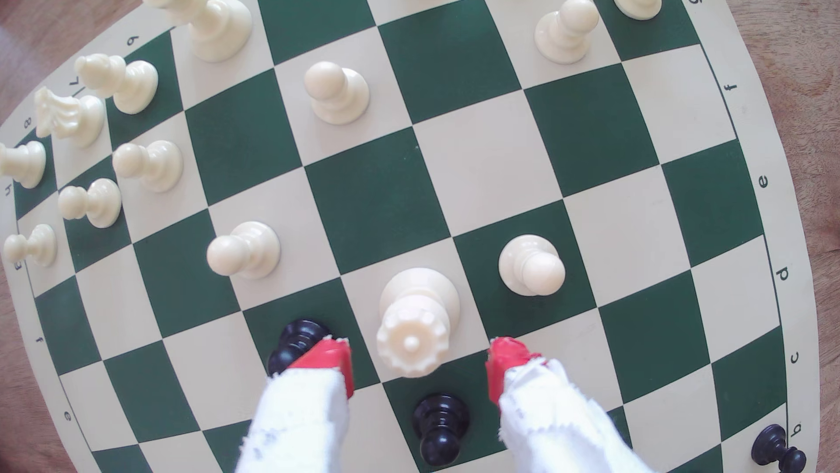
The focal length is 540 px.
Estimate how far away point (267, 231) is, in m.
0.17
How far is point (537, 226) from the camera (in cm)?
17.0
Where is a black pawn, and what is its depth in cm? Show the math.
Pixel: (441, 413)
Edge pixels: (414, 430), (466, 430)
Apparent size = 466 - 414 = 52 px
True size ≈ 1.7 cm
Distance = focal length · true size / apparent size = 540 · 1.7 / 52 = 17.7 cm
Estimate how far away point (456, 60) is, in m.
0.17
